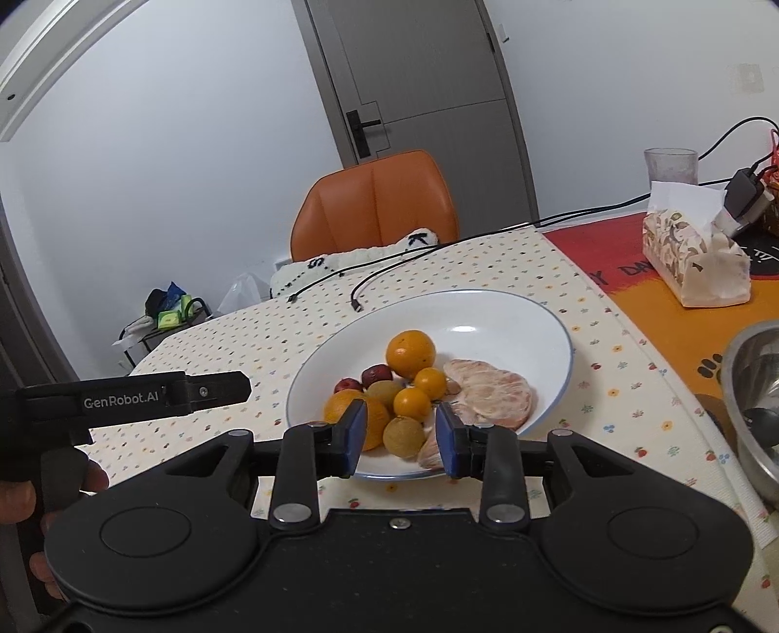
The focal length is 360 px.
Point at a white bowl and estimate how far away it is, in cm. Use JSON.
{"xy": [507, 330], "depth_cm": 28.5}
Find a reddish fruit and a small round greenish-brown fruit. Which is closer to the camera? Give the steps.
Reddish fruit: at (380, 372), depth ≈ 27.6 cm
Small round greenish-brown fruit: at (404, 436), depth ≈ 21.2 cm
Depths: 21.2 < 27.6
Answer: small round greenish-brown fruit
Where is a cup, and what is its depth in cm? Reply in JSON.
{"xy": [666, 163], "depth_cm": 32.0}
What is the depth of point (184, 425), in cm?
32.9
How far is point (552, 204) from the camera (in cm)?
150.2
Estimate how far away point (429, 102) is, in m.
1.478
